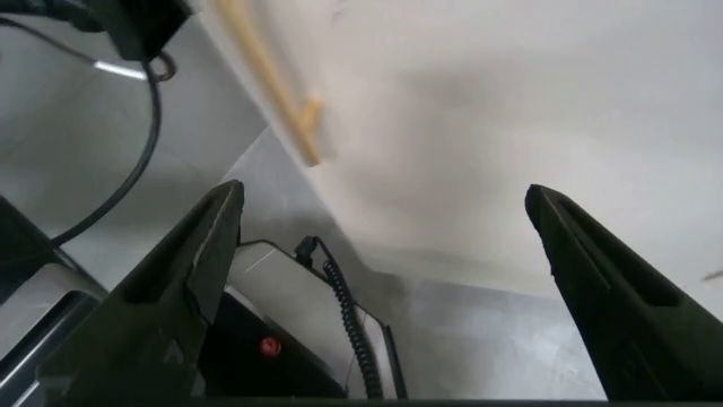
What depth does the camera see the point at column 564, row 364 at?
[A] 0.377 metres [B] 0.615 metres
B
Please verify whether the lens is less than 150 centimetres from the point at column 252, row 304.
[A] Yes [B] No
A
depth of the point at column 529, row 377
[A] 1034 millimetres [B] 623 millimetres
B
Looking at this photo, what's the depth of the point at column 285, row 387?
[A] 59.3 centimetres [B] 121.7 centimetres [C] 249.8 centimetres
A
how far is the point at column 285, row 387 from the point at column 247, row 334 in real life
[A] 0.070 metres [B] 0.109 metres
B
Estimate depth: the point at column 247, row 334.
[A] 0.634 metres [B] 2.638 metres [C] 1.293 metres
A
